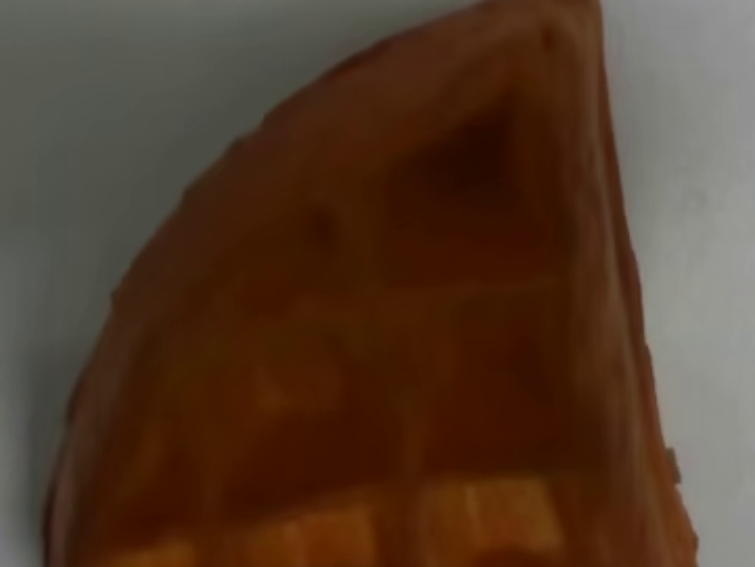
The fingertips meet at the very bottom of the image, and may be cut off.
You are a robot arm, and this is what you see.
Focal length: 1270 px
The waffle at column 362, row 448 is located 2.5 centimeters from the end effector's fingertips.
